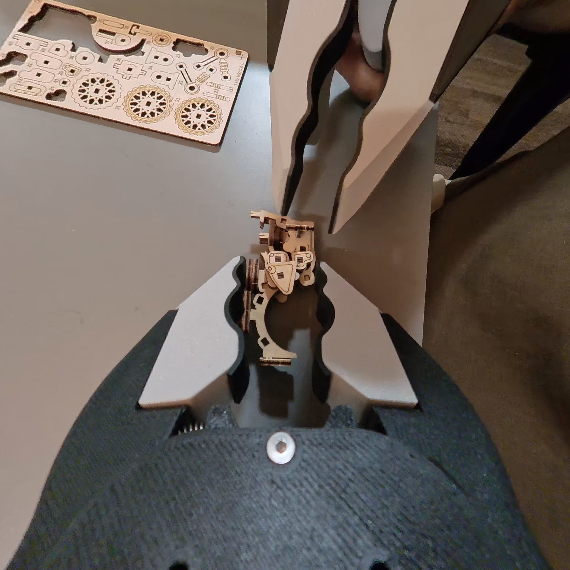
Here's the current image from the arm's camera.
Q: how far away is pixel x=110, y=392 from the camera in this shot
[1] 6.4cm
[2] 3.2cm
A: 1
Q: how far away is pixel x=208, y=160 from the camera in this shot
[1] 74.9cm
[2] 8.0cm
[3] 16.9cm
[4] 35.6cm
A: 3
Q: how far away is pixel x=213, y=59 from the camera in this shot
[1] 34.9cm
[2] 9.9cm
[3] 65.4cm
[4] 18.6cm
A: 4
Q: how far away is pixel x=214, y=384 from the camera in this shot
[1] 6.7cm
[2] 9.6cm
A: 1
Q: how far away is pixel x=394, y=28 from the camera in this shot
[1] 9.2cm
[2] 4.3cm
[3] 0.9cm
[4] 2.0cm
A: 1
